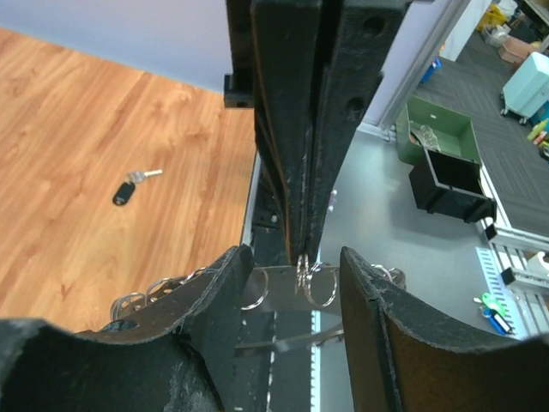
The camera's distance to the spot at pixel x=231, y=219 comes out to 0.609 metres.
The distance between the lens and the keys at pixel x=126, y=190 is 0.585 metres.
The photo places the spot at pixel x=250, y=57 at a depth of 0.158 metres.
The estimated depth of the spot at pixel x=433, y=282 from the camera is 0.636 metres.
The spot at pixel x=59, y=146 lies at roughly 0.608 metres from the camera.
